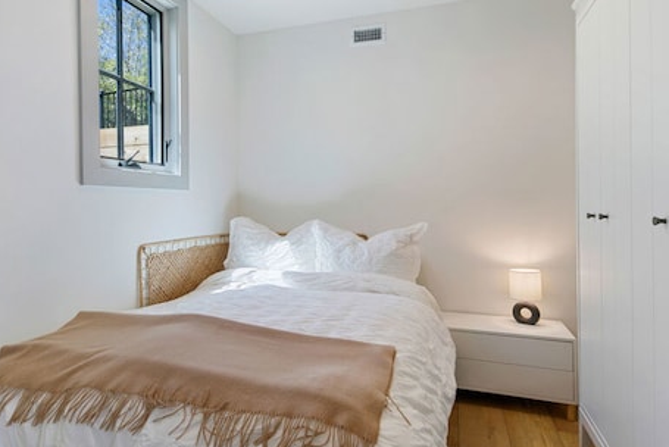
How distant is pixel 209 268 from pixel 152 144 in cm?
96

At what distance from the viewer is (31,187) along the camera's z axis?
5.25 feet

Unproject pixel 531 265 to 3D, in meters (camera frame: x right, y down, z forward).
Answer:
(1.31, 0.27, 2.67)

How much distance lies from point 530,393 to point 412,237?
111cm

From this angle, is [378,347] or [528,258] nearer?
[378,347]

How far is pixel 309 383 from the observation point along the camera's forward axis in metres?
1.05

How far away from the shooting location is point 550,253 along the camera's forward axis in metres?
2.64

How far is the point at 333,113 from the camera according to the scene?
3.04 m

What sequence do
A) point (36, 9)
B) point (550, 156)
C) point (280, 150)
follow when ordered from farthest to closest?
point (280, 150) > point (550, 156) > point (36, 9)

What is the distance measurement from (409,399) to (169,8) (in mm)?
2704

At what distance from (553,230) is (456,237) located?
60cm

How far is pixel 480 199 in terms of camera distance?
9.03ft

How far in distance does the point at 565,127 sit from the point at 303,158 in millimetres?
1837

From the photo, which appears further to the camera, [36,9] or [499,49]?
[499,49]

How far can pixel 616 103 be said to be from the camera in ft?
4.76

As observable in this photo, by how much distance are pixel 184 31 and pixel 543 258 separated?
2.85 metres

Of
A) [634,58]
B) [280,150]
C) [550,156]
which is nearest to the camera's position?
[634,58]

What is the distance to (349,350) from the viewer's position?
4.27 feet

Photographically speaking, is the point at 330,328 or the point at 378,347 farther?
the point at 330,328

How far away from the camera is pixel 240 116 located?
3252mm

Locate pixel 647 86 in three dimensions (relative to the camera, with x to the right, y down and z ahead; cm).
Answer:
(95, -42, 121)

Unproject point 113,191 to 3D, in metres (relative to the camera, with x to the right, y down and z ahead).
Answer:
(-1.19, -0.17, 2.03)

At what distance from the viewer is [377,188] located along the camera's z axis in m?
2.95
